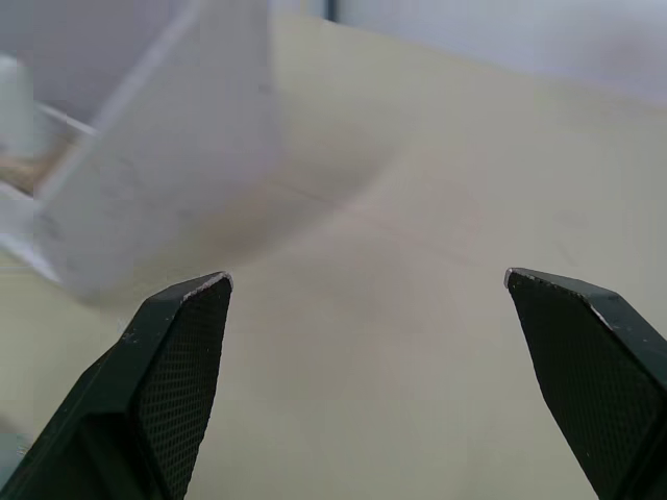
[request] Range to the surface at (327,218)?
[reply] I'd say 307 mm.
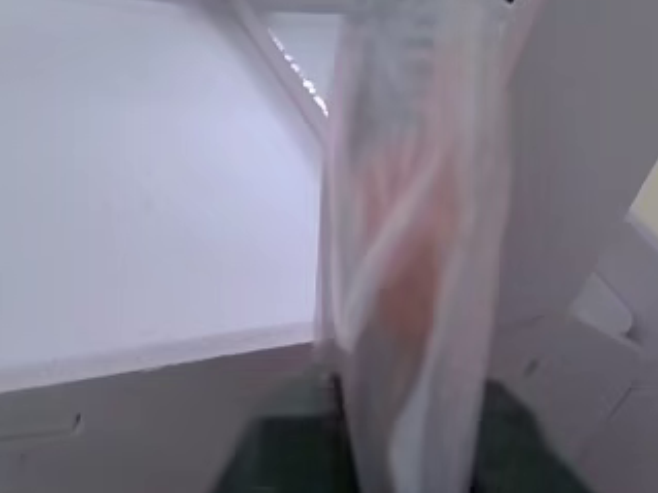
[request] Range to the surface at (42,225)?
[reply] I'd say 145 mm.
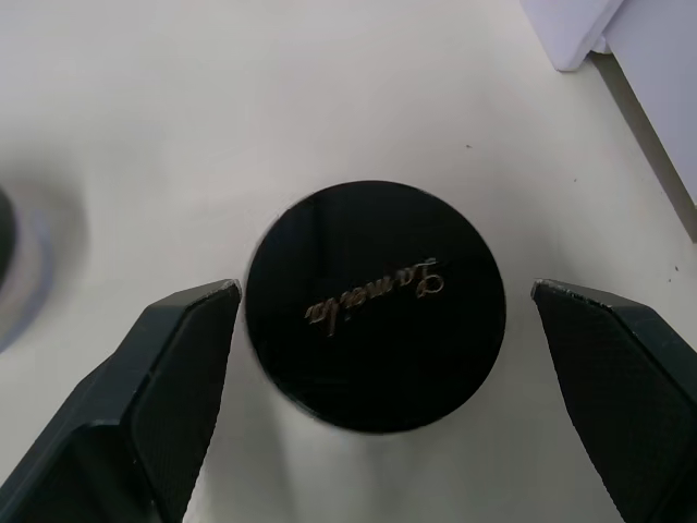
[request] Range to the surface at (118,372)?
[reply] I'd say 60 mm.
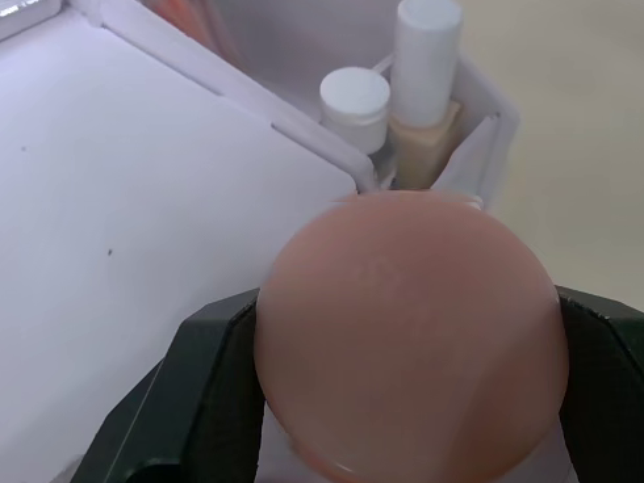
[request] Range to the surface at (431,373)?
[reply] I'd say 75 mm.
